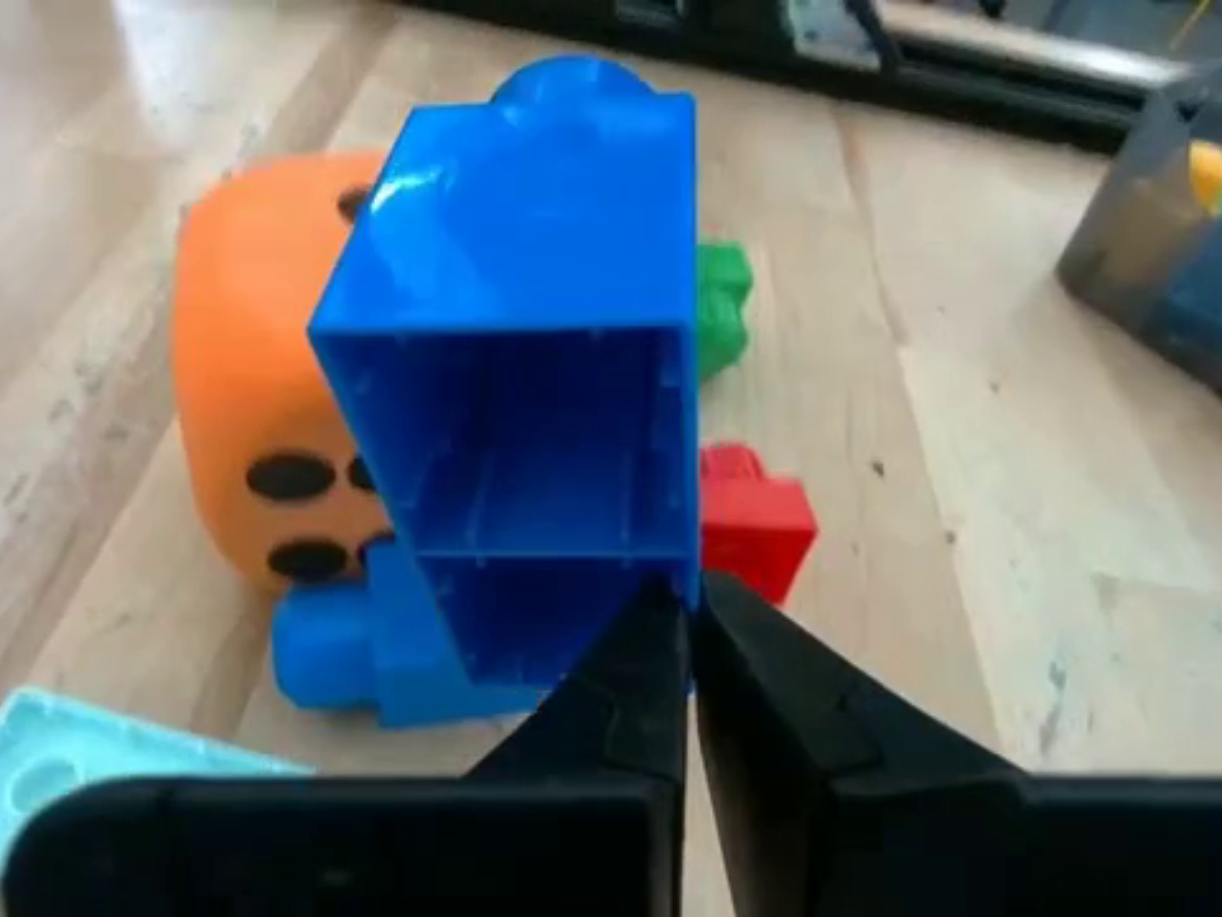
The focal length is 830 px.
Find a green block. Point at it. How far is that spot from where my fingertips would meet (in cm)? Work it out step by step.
Where the fingertips would meet: at (682, 602), depth ≈ 10.9 cm
Green block: at (719, 255), depth ≈ 27.7 cm
Ahead = object depth - fingertip depth = 27.7 - 10.9 = 16.8 cm
Right of the fingertips ≈ 2.9 cm
Down from the fingertips ≈ -8.8 cm
Distance = √(ahead² + right² + down²) = √(16.8² + 2.9² + (-8.8)²) = 19.2 cm
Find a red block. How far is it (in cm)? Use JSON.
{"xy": [759, 526], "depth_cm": 20.4}
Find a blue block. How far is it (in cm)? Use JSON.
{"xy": [505, 314], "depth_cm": 7.6}
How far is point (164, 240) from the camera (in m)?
0.283
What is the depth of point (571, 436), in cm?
11.2
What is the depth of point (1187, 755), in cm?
22.0
